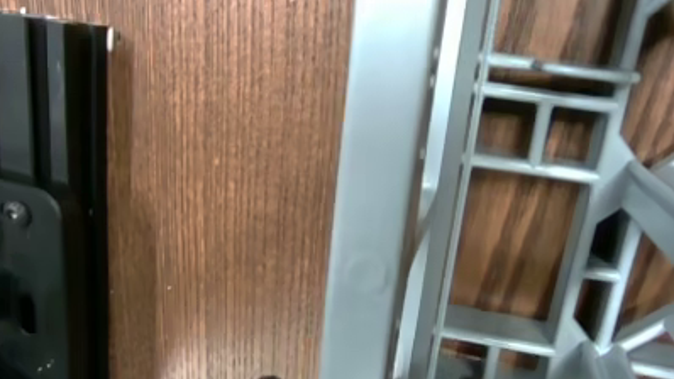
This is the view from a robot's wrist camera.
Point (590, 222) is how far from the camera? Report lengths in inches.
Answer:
5.8 inches.
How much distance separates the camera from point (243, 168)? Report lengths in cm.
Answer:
17.8 centimeters.
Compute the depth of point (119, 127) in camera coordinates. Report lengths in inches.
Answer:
About 7.3 inches.
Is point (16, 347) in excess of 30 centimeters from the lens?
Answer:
no
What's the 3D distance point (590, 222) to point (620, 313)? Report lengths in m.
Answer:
0.032 meters or so.
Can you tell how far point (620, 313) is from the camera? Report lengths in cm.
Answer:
Somewhere near 15.5 centimeters.
